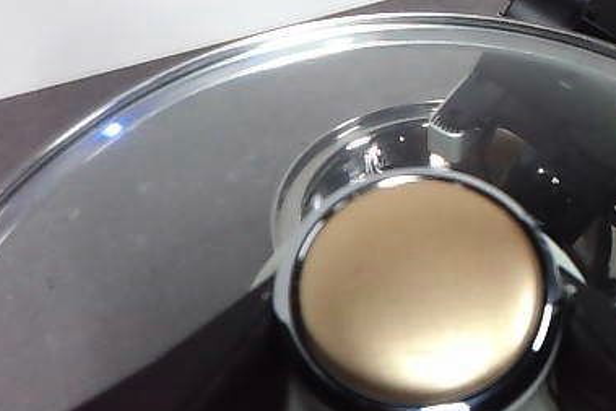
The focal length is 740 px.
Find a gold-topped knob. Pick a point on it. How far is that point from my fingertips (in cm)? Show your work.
Where the fingertips would meet: pixel (417, 293), depth ≈ 13.3 cm
Gold-topped knob: pixel (423, 276), depth ≈ 10.3 cm
Forward = object depth − fingertip depth = 10.3 − 13.3 = -3.0 cm
Right of the fingertips ≈ 0.1 cm
Down from the fingertips ≈ -0.8 cm
Distance = √(forward² + right² + down²) = √((-3.0)² + 0.1² + (-0.8)²) = 3.1 cm
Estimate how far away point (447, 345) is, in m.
0.10
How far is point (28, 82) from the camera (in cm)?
80.2
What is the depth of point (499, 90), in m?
0.22
